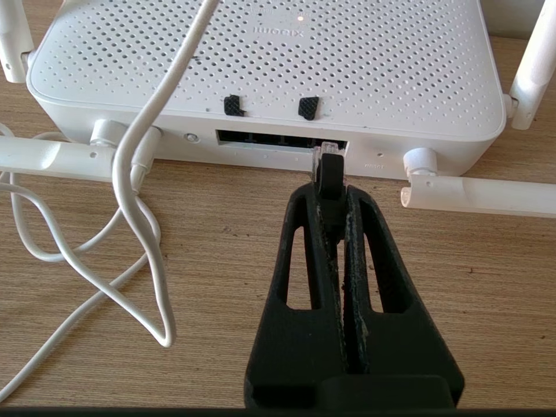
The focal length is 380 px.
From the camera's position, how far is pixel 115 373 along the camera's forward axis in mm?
162

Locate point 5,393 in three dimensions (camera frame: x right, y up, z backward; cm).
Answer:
(-10.9, -7.4, -15.5)

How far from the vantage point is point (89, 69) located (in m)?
0.186

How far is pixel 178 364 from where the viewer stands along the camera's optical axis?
0.164 m

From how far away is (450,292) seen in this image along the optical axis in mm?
177

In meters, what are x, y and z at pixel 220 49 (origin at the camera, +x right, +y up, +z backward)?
(-0.029, 0.081, -0.194)

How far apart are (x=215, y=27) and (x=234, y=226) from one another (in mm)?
105

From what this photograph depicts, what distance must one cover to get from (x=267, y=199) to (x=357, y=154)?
0.052 meters

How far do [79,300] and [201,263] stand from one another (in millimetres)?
57

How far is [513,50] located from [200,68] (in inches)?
8.38

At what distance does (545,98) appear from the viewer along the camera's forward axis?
232mm

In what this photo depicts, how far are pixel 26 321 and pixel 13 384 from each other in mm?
27

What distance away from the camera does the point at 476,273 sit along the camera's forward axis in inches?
7.09

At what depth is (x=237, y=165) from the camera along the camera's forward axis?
0.210 metres

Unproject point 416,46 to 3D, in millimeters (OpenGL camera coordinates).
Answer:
(72, 85, -193)

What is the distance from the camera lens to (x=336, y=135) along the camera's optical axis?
0.176 meters

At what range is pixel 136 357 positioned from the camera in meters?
0.165

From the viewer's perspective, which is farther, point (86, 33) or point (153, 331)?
point (86, 33)

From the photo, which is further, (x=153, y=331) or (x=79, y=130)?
(x=79, y=130)

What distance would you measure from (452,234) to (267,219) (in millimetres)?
96

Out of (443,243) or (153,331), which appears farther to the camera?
(443,243)
